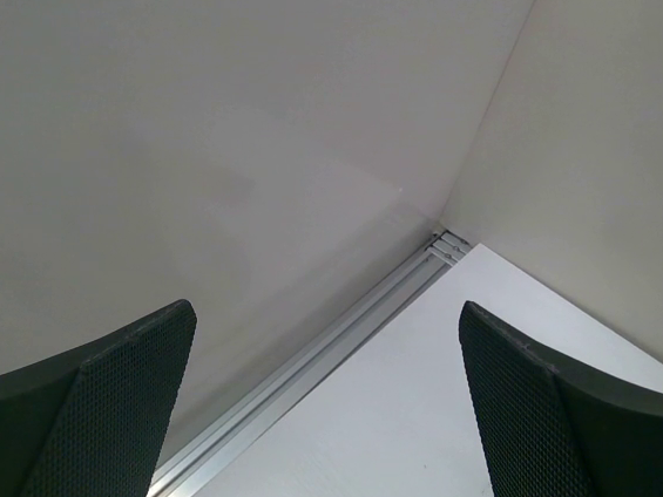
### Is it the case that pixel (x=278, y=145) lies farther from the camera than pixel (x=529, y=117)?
Nope.

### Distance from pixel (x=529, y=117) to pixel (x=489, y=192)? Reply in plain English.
About 13.6cm.

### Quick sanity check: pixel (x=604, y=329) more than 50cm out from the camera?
Yep.

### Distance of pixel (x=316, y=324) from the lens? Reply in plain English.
I'd estimate 61.9cm.

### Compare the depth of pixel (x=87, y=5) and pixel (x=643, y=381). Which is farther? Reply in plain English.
That would be pixel (x=643, y=381).

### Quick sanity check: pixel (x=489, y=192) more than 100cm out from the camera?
Nope.

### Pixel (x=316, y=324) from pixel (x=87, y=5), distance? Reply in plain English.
Around 47.8cm.

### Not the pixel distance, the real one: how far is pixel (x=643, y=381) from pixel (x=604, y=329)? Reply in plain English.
That's roughly 9.0cm.

